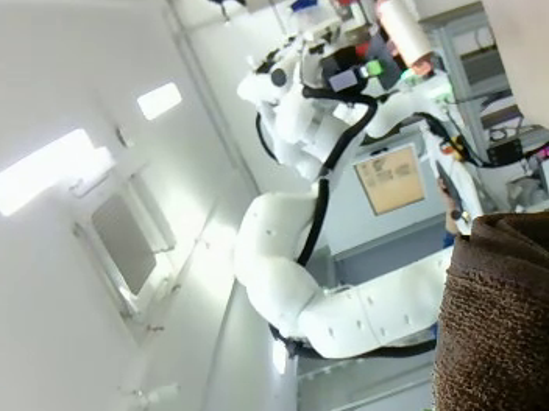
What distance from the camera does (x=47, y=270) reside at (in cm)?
239.2

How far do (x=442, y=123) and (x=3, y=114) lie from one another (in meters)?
2.021

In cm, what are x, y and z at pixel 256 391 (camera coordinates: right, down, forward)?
(-15.0, 134.6, 399.0)

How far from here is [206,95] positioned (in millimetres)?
5847

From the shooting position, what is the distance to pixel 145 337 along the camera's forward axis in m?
2.937

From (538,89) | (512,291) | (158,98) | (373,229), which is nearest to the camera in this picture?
(512,291)

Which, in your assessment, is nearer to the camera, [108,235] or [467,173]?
[467,173]

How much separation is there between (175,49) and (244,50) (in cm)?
73.3

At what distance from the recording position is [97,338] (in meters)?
2.539

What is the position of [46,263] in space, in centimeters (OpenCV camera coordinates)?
(-102.3, 23.4, 239.8)

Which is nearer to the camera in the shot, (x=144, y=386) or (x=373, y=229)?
(x=144, y=386)

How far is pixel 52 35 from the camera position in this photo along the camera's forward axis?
3197 mm

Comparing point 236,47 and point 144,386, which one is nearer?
point 144,386

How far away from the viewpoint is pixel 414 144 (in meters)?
3.138

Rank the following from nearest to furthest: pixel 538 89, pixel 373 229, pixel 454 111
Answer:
pixel 538 89 → pixel 454 111 → pixel 373 229

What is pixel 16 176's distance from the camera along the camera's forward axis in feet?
7.932

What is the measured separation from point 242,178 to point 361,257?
1468 millimetres

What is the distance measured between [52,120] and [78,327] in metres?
1.137

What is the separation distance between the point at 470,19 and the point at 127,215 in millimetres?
2138

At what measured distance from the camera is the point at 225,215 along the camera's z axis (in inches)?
195.44

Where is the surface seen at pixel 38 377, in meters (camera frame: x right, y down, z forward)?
(-0.948, 0.644, 2.046)

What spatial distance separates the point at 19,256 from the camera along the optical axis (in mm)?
2247

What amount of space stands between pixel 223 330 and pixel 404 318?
3.189 m
